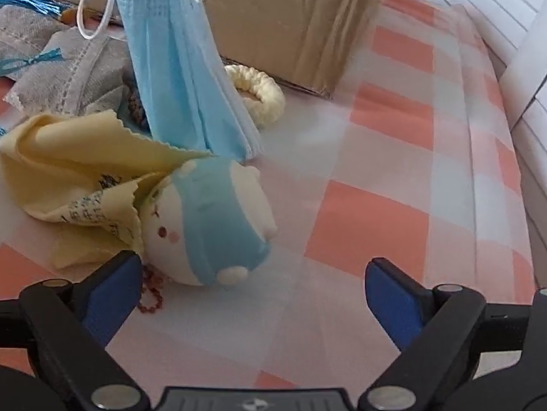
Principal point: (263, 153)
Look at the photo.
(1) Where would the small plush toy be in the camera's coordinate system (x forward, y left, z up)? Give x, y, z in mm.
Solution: [150, 15, -23]
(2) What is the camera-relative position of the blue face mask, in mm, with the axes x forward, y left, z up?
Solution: [189, 29, 32]
